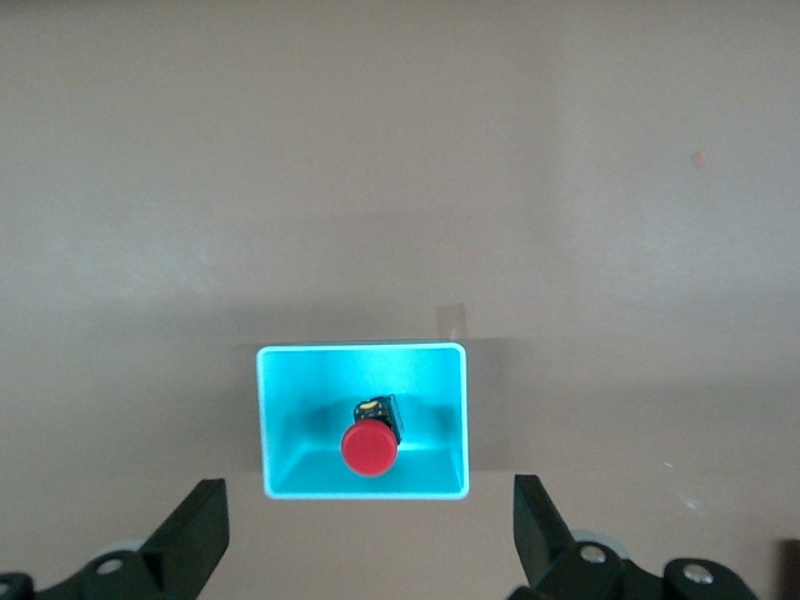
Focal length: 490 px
fingertips → the box at pixel x=281, y=425	219 millimetres
side shift to align with the button at pixel x=370, y=448	12 millimetres left
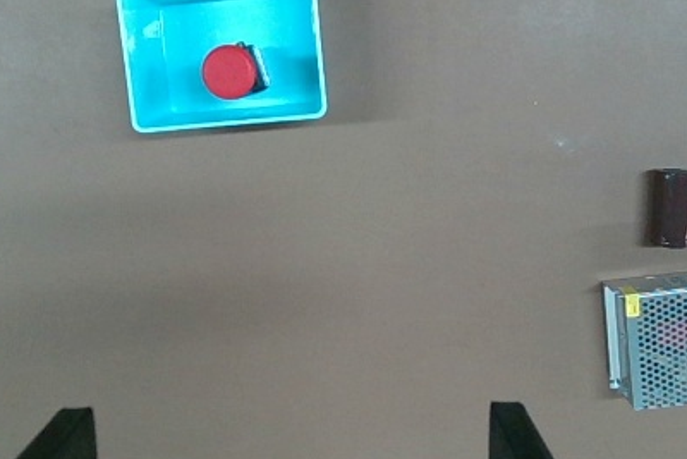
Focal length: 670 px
fingertips → the box at pixel x=155, y=24	431 millimetres
side shift to align with the button at pixel x=229, y=69	68 millimetres left
